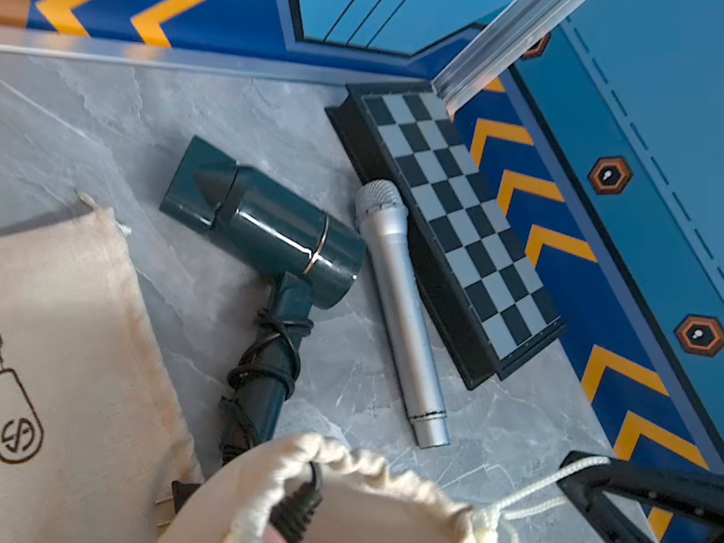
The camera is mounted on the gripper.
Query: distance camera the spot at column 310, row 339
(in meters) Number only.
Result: 0.433
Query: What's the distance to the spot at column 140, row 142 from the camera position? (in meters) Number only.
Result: 0.395
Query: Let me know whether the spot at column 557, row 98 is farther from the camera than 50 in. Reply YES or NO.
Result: NO
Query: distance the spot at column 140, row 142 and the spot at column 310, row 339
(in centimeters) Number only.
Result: 20.9
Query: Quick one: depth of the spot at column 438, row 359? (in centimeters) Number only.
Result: 52.9
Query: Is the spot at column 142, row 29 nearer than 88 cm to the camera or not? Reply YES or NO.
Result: YES
